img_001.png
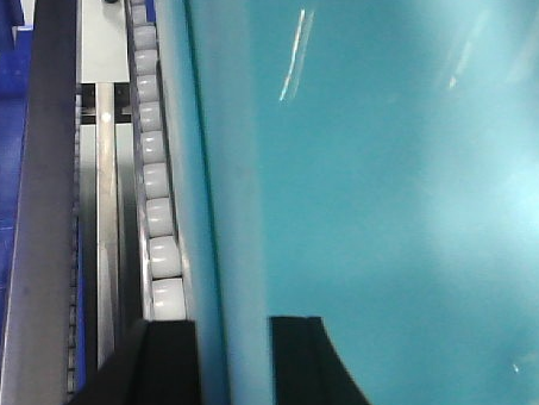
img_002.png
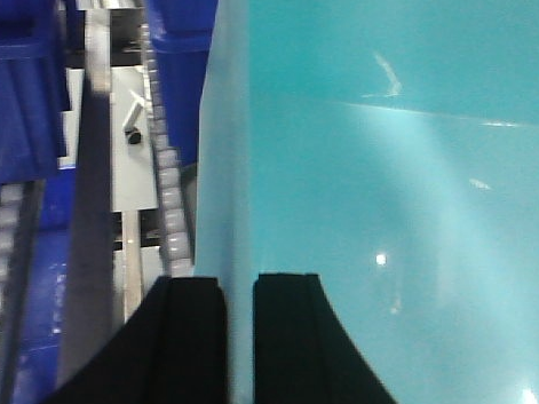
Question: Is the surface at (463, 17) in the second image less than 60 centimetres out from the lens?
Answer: yes

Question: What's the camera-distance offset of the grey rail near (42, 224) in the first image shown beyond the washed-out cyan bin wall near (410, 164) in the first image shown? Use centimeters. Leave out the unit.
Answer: 16.4

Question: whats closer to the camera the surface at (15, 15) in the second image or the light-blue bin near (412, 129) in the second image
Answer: light-blue bin near (412, 129) in the second image

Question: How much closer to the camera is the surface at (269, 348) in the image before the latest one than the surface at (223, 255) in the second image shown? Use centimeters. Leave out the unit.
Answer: 5.0

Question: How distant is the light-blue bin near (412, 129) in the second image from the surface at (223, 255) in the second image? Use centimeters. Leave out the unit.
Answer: 13.7

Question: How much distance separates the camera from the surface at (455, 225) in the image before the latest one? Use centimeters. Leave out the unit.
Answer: 20.9

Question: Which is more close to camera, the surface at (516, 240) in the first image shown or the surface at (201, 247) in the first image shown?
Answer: surface at (201, 247) in the first image shown

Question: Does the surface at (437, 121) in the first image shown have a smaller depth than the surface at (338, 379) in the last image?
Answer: no

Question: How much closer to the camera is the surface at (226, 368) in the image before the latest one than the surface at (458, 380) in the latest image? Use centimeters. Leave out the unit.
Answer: 14.5

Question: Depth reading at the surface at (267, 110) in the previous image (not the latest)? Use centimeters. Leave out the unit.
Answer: 23.7

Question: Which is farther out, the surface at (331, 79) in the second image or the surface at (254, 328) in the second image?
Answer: surface at (331, 79) in the second image

